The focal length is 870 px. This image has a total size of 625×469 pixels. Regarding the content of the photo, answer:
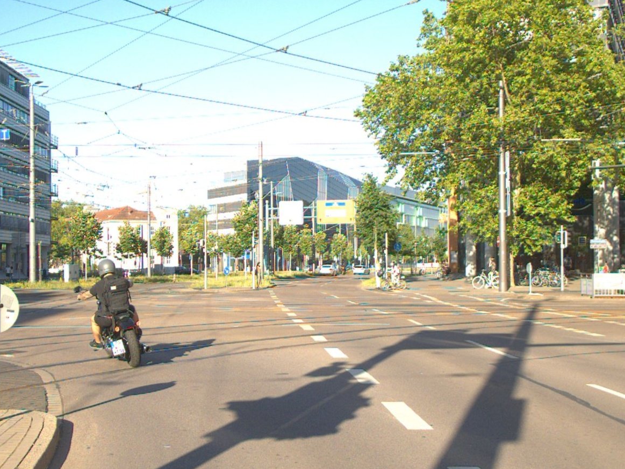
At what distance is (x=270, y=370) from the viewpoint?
12.4 meters

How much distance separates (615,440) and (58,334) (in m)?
14.2

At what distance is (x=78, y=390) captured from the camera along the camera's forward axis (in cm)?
1038

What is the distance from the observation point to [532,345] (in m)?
16.3

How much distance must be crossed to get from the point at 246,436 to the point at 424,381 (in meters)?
4.15

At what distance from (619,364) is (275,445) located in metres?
7.81

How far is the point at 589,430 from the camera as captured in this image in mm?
8303

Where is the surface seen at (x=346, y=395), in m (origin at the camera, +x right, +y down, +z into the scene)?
(0.40, 1.79, 10.16)

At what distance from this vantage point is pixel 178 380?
37.3ft

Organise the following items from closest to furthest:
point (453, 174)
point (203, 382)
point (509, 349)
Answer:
point (203, 382) < point (509, 349) < point (453, 174)

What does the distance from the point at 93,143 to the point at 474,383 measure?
2135cm

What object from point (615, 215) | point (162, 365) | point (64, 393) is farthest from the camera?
point (615, 215)

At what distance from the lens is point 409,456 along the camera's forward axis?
699cm

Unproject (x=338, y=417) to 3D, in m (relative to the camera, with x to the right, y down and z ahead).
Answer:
(0.26, 1.76, 8.77)

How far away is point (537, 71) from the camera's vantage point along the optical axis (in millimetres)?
50587

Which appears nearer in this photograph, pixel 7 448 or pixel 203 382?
pixel 7 448

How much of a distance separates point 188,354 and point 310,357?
86.3 inches

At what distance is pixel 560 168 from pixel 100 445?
51533 millimetres

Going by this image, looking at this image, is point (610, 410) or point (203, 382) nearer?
point (610, 410)

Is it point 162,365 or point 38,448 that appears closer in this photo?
point 38,448

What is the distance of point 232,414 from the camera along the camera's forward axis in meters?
8.73

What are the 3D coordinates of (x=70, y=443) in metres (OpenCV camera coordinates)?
(-2.05, 1.69, 7.21)

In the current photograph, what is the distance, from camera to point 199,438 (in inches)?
301
